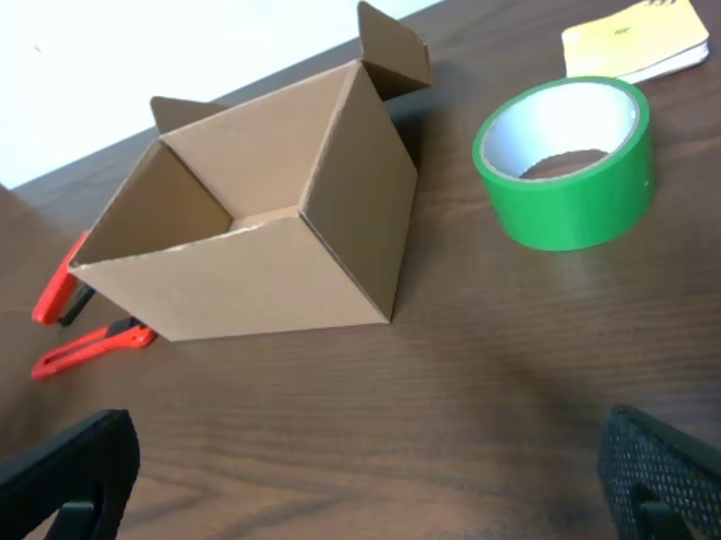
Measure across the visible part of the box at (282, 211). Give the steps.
True size ≈ 27.8 cm
Opposite edges: (195, 338), (408, 31)
Size in the image = √((408 − 195)² + (338 − 31)²) = 374 px
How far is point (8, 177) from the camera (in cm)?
92.0
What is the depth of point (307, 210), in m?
0.230
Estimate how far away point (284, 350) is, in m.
0.318
